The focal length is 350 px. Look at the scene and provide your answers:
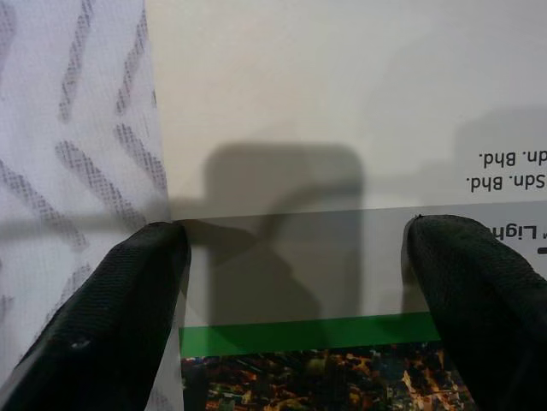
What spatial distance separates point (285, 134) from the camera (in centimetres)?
10.2

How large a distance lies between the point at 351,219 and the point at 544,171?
60 mm

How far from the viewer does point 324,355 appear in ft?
0.35

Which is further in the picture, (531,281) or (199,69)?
(199,69)

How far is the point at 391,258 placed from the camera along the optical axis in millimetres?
106

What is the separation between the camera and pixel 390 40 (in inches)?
3.85

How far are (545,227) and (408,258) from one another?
42mm

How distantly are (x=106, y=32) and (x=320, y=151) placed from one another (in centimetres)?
7.2

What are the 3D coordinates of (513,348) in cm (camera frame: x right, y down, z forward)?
(4.2, 2.5, 6.0)

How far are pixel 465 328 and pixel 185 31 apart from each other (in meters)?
0.10

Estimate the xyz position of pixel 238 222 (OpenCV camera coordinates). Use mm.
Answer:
(-11, 5, 105)

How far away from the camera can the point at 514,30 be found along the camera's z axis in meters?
0.10

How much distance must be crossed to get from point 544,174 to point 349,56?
69 millimetres

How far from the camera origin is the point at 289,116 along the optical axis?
101mm

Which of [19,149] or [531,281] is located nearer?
[531,281]

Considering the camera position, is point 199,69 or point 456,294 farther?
point 199,69

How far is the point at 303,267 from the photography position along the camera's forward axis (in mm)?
106

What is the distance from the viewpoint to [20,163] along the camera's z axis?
0.10 meters

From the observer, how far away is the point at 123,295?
0.06 meters

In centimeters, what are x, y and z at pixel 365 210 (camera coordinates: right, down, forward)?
(2.8, 0.2, 10.5)
